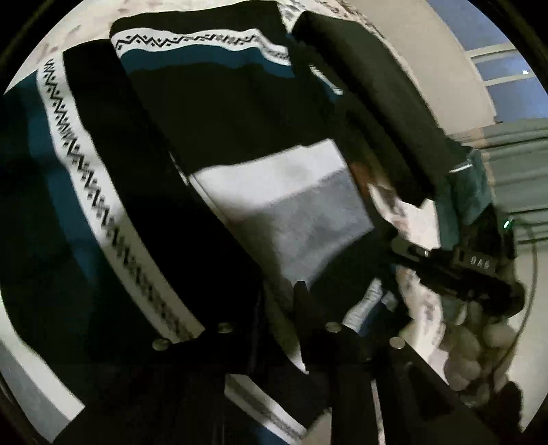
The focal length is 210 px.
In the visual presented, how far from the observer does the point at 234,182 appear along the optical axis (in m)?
0.126

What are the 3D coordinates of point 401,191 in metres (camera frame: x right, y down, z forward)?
(0.176, -0.055, 0.256)

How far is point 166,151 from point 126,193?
0.110 ft

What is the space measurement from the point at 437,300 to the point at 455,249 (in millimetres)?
416

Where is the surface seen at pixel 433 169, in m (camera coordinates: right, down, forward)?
(0.197, -0.076, 0.202)

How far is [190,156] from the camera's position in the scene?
0.111 metres

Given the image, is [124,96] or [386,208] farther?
[386,208]

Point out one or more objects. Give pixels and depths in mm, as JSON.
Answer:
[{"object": "garment", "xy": [212, 113], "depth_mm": 118}]

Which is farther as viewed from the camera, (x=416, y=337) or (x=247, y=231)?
(x=416, y=337)

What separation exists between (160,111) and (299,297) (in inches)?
5.27

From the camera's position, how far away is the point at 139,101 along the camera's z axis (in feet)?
0.297

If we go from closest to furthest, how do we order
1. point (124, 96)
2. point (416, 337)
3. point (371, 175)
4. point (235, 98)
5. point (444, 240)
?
point (124, 96), point (235, 98), point (371, 175), point (416, 337), point (444, 240)

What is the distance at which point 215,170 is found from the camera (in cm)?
11.9

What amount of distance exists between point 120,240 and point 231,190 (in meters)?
0.071

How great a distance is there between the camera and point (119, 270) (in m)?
0.086

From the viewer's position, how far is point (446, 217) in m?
0.450

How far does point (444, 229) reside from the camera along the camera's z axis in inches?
17.92

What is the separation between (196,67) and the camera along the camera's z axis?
10.9 cm
